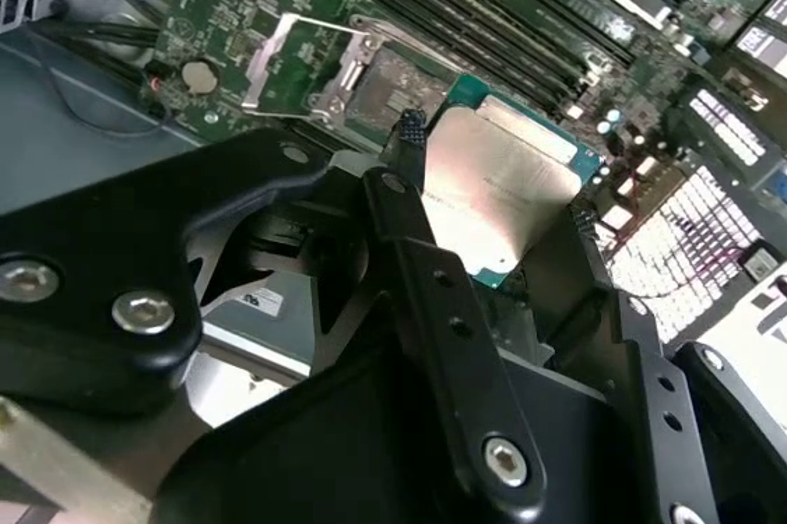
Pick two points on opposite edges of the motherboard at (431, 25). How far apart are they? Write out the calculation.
Physical size ≈ 33.6 cm
Endpoints: (164, 25), (744, 25)
Size in the image = 744 - 164 = 580 px
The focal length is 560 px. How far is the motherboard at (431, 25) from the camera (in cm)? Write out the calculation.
Distance = focal length * physical size / size in the image = 560 * 33.6 / 580 = 32.4 cm
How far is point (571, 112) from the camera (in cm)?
32.8
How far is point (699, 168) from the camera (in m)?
0.327
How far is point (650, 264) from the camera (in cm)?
32.7
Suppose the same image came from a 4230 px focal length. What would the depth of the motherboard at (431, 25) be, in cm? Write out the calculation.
Distance = focal length * physical size / size in the image = 4230 * 33.6 / 580 = 245.0 cm
